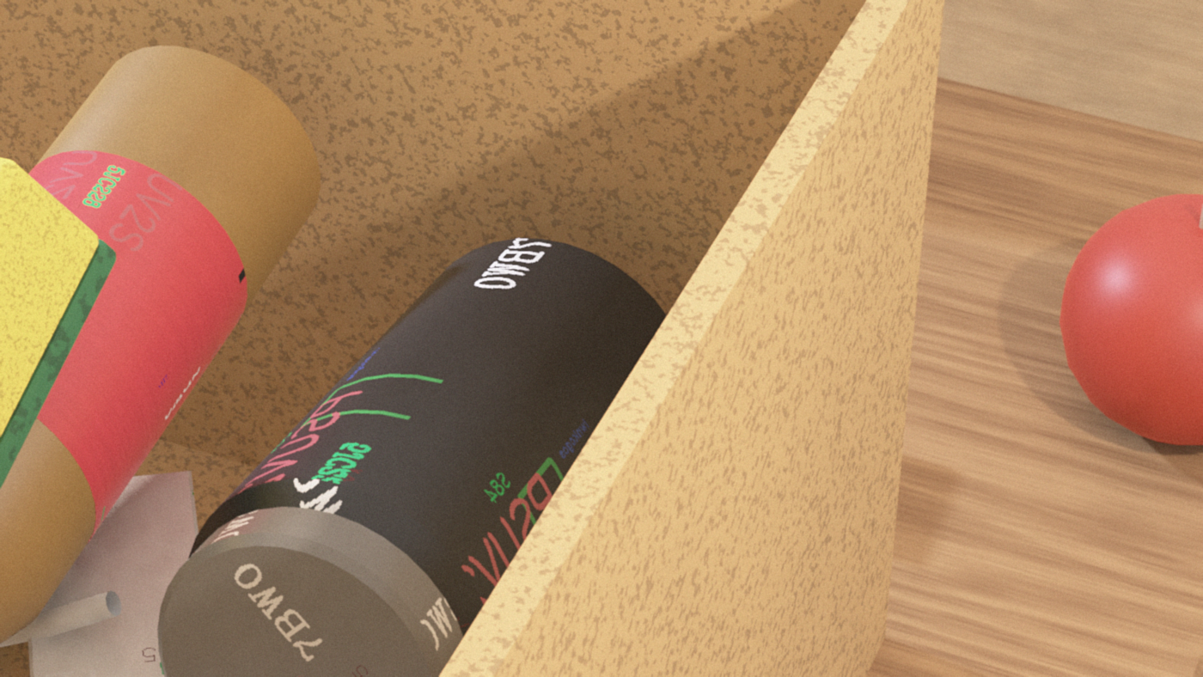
i need the depth for the spot at pixel <986, 13> 2.701 metres.
i need the depth for the spot at pixel <204, 621> 0.717 metres.
i need the depth for the spot at pixel <903, 617> 0.914 metres.
i need the depth for the spot at pixel <851, 388> 0.793 metres.
i need the depth for the spot at pixel <198, 388> 0.942 metres.
